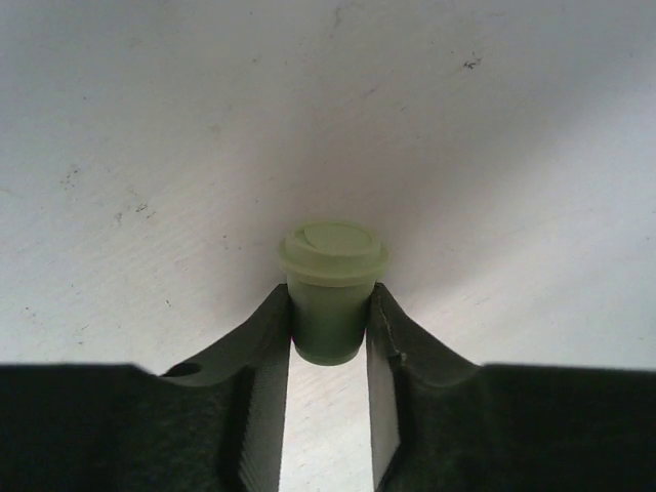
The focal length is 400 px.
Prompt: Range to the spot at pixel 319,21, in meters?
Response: 0.127

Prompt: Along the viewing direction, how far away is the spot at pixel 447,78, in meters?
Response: 0.131

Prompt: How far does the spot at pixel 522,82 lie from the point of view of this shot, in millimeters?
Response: 132

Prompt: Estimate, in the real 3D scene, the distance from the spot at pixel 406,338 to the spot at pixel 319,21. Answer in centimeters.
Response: 10.1

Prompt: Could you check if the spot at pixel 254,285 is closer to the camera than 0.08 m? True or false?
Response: false

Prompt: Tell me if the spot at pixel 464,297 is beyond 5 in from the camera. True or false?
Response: true

